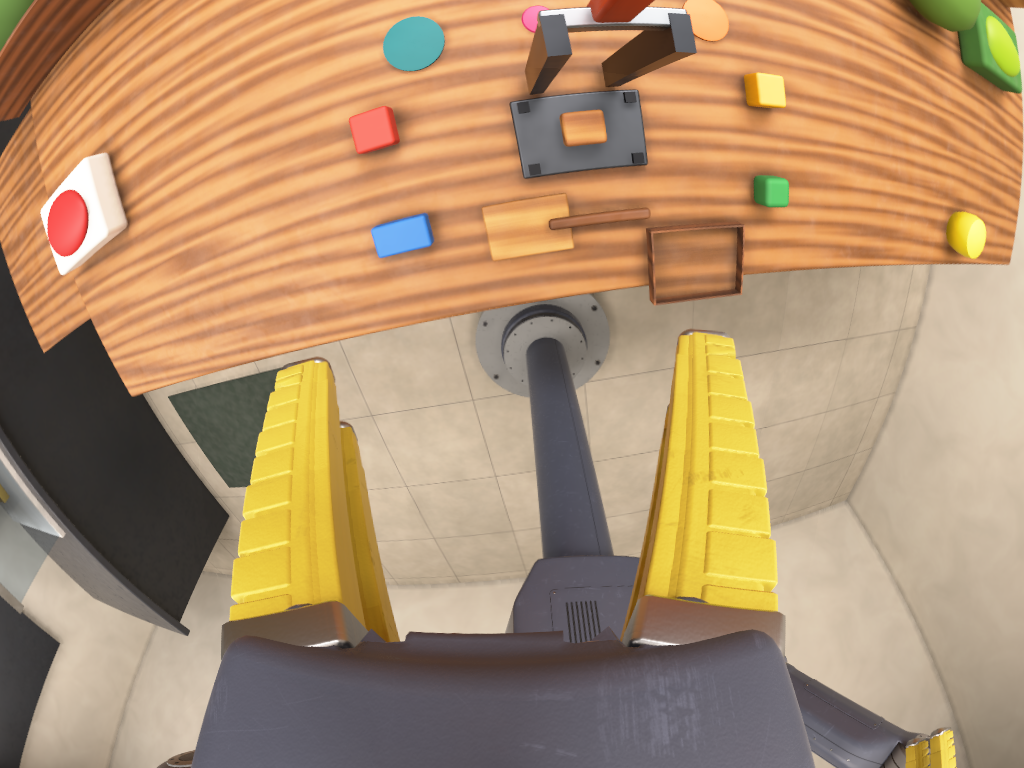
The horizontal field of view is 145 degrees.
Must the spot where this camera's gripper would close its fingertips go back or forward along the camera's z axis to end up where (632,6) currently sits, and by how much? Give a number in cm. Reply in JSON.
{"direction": "forward", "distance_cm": 4.1}

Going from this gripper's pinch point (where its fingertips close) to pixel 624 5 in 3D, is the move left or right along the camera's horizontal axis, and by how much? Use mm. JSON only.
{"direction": "right", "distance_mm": 82}

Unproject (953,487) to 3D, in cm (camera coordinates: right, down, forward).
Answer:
(261.1, 61.2, 128.3)

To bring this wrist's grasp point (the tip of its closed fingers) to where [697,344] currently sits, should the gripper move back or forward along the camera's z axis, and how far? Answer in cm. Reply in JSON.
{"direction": "back", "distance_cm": 2.7}

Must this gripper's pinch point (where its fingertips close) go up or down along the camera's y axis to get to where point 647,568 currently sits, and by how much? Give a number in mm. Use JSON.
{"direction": "down", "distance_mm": 30}

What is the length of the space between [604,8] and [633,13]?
26mm

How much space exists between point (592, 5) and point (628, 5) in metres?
0.046

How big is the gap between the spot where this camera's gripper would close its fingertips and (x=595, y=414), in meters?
1.753

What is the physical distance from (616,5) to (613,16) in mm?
31

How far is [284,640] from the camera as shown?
4.8cm

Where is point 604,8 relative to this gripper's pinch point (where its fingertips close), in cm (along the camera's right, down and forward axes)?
(7.0, -27.5, 5.0)

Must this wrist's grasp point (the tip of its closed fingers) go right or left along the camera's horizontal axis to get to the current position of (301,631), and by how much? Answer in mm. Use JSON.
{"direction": "left", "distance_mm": 31}

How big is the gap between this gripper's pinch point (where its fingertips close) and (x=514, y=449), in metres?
1.842

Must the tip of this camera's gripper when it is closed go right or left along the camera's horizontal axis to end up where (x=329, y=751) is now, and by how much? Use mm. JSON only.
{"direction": "left", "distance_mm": 21}

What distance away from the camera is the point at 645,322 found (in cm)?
159.1

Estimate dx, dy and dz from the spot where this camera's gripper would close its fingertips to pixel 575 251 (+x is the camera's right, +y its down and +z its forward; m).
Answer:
(0.103, -0.211, 0.459)

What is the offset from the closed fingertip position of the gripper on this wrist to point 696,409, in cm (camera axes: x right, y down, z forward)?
(4.9, 0.4, -5.3)

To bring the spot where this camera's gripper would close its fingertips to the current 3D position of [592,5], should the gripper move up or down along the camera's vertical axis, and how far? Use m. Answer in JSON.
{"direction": "up", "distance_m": 0.300}

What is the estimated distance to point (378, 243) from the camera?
56.2 centimetres

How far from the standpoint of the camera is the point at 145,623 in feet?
7.315
